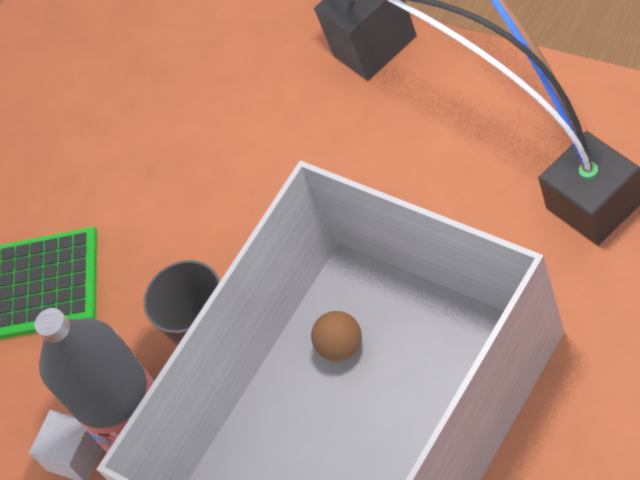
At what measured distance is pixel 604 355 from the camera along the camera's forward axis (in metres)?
1.735

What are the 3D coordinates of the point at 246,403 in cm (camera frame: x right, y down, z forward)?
(-8.3, 18.4, 181.4)

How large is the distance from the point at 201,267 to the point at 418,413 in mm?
292

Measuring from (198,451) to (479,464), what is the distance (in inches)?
12.51

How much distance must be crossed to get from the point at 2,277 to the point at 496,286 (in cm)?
62.5

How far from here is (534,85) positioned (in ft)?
6.356

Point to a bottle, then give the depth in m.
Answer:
(91,373), 1.593 m

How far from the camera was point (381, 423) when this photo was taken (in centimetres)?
175.9

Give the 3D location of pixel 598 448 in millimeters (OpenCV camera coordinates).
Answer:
(291, 218, 1684)

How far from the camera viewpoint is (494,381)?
162.9 centimetres

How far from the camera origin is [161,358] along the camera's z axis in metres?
1.877

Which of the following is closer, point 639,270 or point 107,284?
point 639,270

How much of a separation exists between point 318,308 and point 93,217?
0.337 metres

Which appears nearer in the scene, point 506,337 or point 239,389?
point 506,337

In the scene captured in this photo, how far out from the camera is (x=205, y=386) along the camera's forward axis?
1.744m

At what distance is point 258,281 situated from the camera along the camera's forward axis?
69.34 inches

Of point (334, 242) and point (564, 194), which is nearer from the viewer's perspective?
point (564, 194)

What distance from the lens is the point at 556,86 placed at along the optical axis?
1.674 metres
